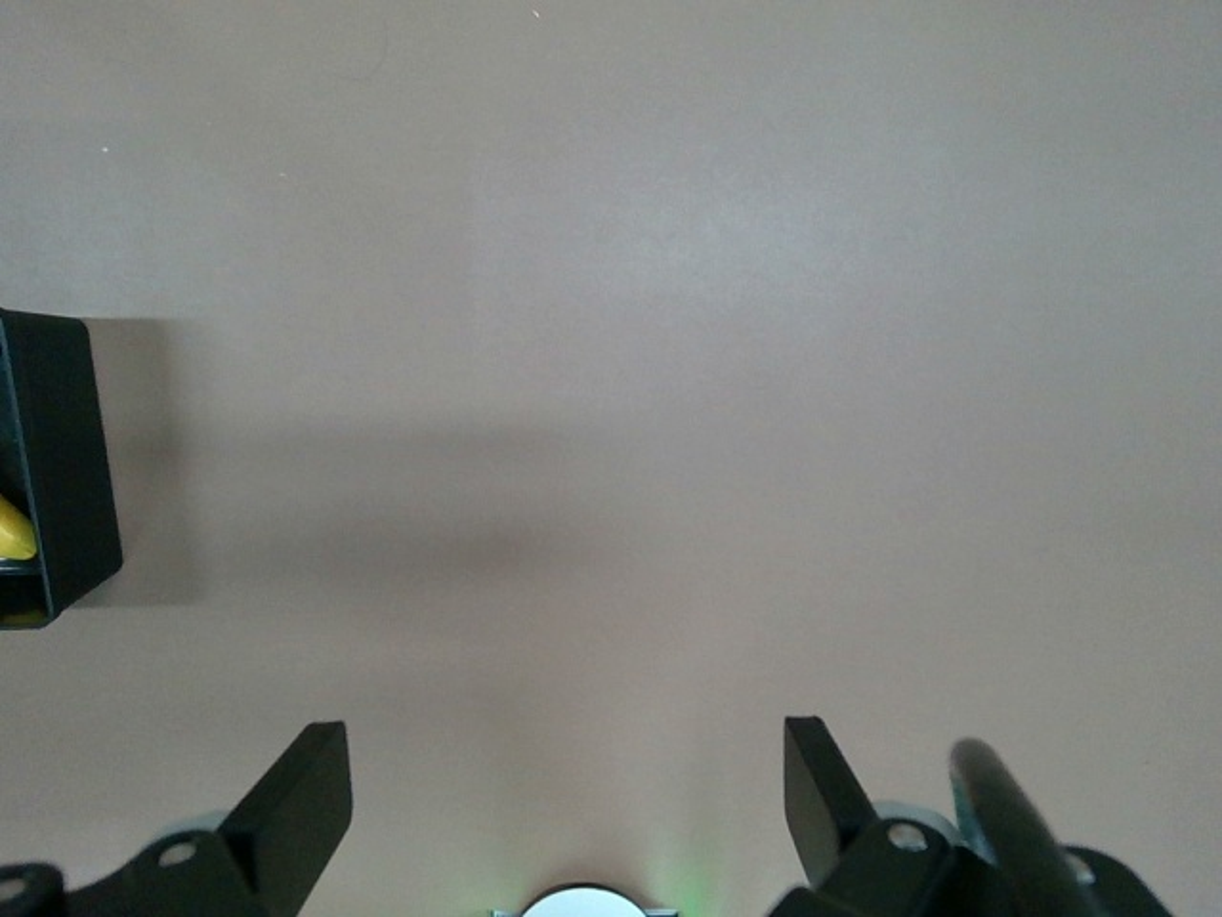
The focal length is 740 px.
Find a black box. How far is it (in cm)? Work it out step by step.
Pixel: (54, 459)
Endpoints: (61, 318), (61, 614)
Size in pixels = 614 - 318 = 296 px
Physical size ≈ 23.1 cm
Depth = focal length · physical size / size in pixels = 740 · 23.1 / 296 = 57.8 cm
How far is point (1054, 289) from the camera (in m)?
0.625
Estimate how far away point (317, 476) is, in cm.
64.8
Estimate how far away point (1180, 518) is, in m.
0.666
